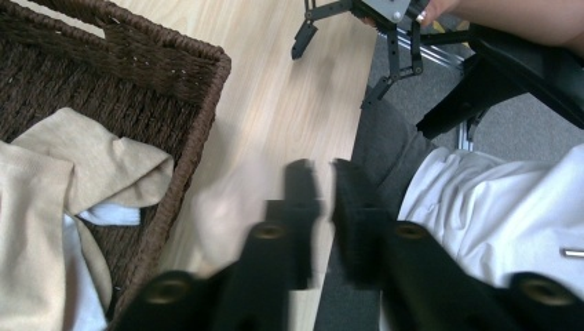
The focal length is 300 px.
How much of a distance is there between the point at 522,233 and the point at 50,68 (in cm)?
52.0

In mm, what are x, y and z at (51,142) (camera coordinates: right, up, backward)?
(-201, 19, -247)

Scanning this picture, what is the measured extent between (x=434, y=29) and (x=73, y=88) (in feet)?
4.95

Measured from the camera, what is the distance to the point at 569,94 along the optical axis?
1.328 ft

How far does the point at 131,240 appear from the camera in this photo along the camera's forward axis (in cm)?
26.9

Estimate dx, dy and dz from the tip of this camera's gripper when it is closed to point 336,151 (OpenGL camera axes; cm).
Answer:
(4.5, 2.5, -25.3)

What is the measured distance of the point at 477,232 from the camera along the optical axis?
353 millimetres

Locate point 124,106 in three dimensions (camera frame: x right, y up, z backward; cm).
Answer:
(-16.4, 5.8, -29.1)

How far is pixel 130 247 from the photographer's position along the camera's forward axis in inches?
10.55

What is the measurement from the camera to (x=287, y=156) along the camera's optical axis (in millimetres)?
343

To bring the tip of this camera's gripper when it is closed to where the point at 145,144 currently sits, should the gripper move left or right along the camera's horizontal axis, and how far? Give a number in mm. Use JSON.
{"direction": "left", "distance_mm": 144}

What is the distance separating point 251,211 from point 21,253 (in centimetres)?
18.4

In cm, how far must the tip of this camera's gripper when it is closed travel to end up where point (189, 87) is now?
20.0

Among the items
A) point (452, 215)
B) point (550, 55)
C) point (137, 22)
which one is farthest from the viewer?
point (550, 55)

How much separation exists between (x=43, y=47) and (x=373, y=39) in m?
0.38

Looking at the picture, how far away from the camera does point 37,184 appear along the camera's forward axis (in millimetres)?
234

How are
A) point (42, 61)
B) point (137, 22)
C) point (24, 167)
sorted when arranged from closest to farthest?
point (137, 22) < point (24, 167) < point (42, 61)

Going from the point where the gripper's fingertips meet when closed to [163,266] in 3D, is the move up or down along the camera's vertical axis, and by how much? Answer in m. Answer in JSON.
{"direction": "down", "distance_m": 0.087}

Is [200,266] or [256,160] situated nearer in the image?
[200,266]

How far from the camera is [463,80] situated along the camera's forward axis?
510 mm

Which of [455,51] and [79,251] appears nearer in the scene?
[79,251]

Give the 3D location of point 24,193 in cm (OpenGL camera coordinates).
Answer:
(-20.1, -2.1, -22.2)

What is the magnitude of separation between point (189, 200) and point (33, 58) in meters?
0.19

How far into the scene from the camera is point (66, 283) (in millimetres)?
224

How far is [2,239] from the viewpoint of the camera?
0.21 meters

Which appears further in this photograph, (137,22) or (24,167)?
(24,167)

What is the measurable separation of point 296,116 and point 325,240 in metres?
0.15
